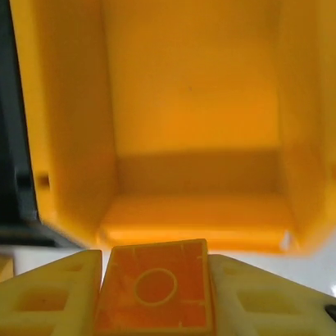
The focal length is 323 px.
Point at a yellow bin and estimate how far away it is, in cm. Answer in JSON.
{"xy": [62, 120], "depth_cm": 14.2}
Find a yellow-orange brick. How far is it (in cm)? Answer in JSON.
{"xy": [154, 292], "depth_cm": 7.5}
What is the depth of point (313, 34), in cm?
11.2
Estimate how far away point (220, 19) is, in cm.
17.9
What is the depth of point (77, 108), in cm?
15.5
